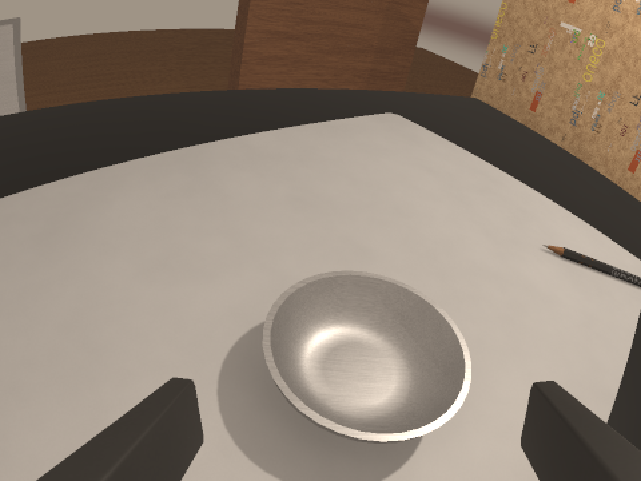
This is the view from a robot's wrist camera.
For the TCP to aim directly at point (175, 203), the required in-plane correction is 12.1 cm left and 3.9 cm up.
Relative to where the jaws point in the wrist view, point (39, 173) is 6.6 cm up.
The fingertips would come level with the bowl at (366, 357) after a forward move of 9.5 cm.
The forward distance from the fingertips along the approach axis to the pencil is 21.8 cm.
Seen from the wrist camera, the pencil is offset from the fingertips by 20.4 cm right.
Measured at the fingertips, my distance to point (148, 345) is 12.0 cm.
